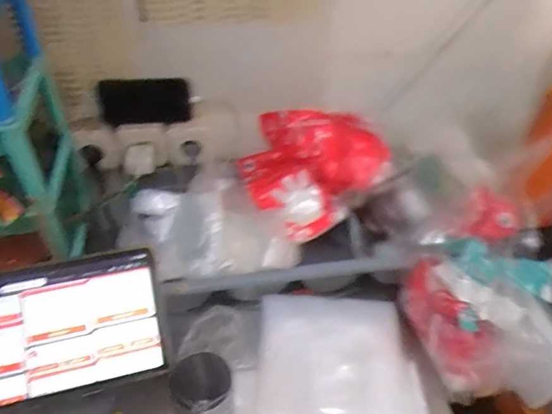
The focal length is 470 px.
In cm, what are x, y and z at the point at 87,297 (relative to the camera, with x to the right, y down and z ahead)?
(-24.8, 11.9, 63.5)

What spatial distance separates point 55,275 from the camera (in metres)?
0.635

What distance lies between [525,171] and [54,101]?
0.686 m

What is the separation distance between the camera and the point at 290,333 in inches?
27.83

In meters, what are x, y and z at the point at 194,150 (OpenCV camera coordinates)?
(-0.145, -0.101, 0.845)

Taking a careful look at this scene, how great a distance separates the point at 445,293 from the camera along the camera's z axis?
0.600m

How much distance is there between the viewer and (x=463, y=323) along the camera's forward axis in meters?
0.599

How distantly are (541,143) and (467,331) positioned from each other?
0.841 ft

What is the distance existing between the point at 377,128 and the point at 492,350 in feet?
1.535

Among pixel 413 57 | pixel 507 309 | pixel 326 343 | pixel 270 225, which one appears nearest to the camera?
pixel 507 309

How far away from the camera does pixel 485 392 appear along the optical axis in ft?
2.067

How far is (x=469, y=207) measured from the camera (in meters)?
0.617

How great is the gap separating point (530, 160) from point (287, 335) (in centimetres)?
41.7

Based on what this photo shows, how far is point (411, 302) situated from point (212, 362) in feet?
0.961

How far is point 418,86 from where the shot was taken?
2.873 feet

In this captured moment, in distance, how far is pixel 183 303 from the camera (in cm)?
70.7

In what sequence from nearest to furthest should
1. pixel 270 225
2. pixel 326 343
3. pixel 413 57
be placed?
1. pixel 326 343
2. pixel 270 225
3. pixel 413 57

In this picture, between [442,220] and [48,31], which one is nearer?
[442,220]

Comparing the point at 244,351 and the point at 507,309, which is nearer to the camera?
the point at 507,309

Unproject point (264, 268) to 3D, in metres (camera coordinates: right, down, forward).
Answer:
(-0.016, 0.087, 0.675)

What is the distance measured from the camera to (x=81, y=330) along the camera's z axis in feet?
2.044

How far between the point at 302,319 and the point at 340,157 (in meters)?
0.343

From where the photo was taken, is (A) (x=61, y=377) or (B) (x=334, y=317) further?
(B) (x=334, y=317)
